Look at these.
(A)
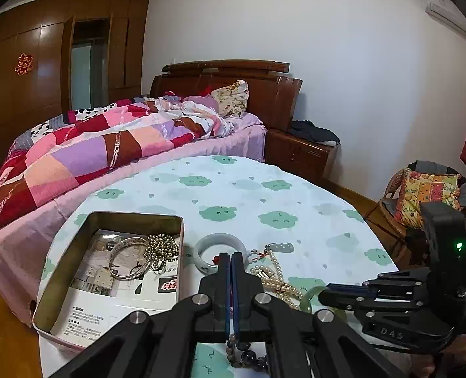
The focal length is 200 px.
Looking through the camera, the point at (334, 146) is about 143 cm away.
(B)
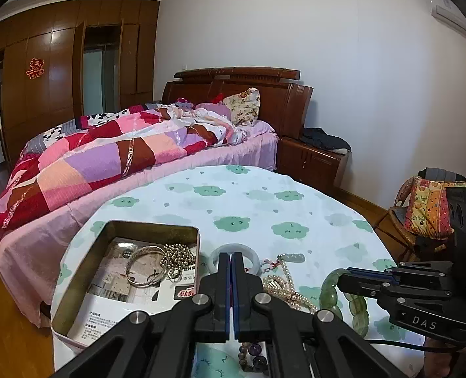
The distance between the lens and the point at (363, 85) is 129 cm.
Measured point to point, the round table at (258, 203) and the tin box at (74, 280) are 37 cm apart.
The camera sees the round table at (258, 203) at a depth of 43 cm.
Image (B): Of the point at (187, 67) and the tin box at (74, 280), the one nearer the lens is the tin box at (74, 280).
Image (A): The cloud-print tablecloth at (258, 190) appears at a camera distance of 44 cm.
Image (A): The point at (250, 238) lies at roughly 31 cm from the camera.
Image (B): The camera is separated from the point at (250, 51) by 183 cm.
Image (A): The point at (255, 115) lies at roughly 169 cm from the camera.
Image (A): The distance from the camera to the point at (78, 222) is 28 cm.
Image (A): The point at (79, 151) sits 67 cm from the camera.
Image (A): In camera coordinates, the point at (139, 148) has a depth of 89 cm.
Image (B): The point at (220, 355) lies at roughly 16 cm from the camera.
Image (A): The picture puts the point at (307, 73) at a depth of 153 cm.
